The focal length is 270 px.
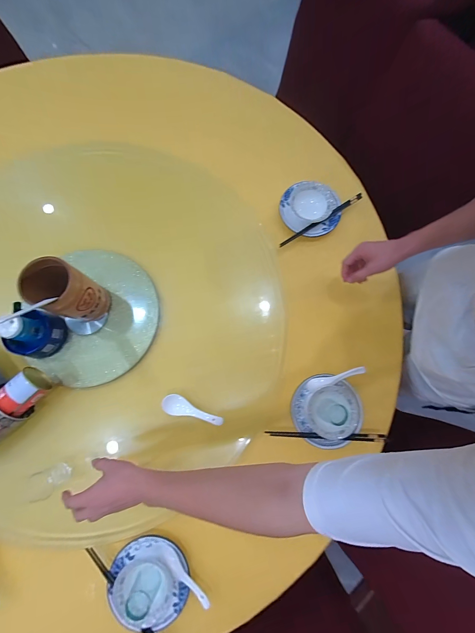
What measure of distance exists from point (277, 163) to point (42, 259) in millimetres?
674

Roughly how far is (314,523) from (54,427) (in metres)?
0.64

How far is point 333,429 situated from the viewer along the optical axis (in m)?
0.61

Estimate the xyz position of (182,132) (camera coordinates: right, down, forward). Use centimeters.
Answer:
(-15.8, -52.5, 78.0)

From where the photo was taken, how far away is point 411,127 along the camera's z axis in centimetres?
84.5

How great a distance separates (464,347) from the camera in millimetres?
508

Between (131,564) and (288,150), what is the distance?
43.08 inches

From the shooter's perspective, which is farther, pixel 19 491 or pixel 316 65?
pixel 316 65

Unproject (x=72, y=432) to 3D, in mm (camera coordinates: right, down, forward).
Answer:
(-387, 273, 641)

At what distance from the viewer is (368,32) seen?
3.717 ft

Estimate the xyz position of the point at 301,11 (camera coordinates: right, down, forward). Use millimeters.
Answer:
(237, -1123, 1006)

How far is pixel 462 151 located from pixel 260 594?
1.32m

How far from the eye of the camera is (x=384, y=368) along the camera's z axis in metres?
0.68

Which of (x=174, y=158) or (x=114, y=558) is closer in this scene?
(x=114, y=558)

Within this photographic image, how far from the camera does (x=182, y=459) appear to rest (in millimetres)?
621

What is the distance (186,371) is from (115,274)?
12.01 inches

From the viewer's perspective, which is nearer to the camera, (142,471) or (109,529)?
(142,471)

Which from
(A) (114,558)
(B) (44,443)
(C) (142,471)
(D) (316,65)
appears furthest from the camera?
(D) (316,65)

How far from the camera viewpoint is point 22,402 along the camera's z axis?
0.55 metres

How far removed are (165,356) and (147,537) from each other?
1.279 feet

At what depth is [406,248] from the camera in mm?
540

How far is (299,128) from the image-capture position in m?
0.78

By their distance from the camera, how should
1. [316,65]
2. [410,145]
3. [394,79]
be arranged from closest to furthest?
[394,79]
[410,145]
[316,65]
